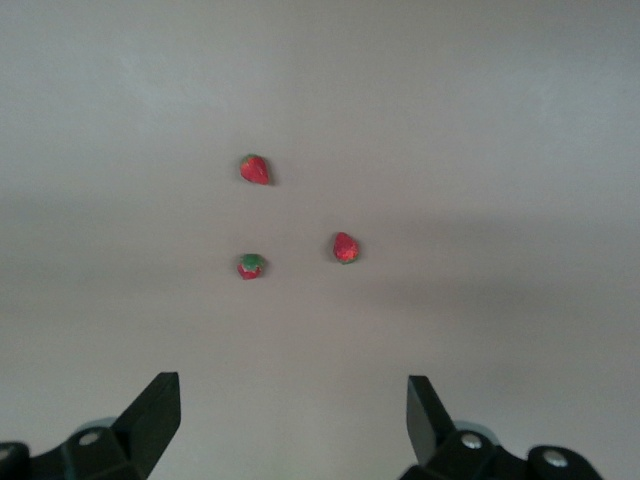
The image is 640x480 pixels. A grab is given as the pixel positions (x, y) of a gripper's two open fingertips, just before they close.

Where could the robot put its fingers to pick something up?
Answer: [[325, 246], [363, 248]]

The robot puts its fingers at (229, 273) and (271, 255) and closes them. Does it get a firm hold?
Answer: Yes

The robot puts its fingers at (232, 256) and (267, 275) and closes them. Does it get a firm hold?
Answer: Yes

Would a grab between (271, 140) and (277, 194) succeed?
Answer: No

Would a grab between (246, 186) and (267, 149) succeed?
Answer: Yes

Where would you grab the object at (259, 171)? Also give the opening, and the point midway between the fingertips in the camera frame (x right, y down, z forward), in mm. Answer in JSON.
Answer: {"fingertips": [[246, 147], [269, 190]], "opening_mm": 58, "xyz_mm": [-78, -87, 467]}

